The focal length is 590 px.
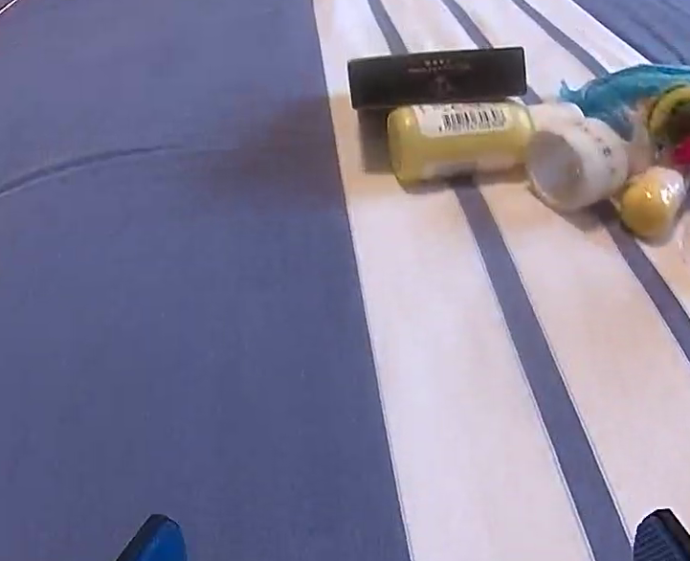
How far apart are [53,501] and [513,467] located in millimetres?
127

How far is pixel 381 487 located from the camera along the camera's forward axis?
0.459 feet

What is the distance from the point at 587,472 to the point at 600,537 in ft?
0.061

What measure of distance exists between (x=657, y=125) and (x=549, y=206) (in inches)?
2.16

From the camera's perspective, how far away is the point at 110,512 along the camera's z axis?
14.0 centimetres

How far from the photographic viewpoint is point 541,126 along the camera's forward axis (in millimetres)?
225

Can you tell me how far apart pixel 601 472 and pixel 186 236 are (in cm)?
16.6

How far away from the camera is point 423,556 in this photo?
125 millimetres

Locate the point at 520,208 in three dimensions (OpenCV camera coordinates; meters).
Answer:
(0.066, -0.029, 0.218)

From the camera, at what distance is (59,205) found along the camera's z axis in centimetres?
24.8

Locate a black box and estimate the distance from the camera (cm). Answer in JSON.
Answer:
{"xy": [437, 77], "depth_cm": 22.1}

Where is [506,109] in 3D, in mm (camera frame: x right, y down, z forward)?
(62, -69, 222)

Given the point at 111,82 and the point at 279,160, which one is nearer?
the point at 279,160

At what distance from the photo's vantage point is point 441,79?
222mm

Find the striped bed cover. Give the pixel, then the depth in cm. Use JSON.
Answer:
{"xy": [125, 278], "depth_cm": 20.6}

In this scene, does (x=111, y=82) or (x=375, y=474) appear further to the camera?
(x=111, y=82)

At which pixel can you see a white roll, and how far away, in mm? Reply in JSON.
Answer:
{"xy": [579, 167], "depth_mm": 197}

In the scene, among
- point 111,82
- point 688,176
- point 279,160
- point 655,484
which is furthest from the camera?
point 111,82

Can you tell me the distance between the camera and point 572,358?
0.163 meters

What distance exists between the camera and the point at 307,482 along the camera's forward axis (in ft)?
0.469

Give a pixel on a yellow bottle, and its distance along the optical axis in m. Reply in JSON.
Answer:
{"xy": [459, 144], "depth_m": 0.221}
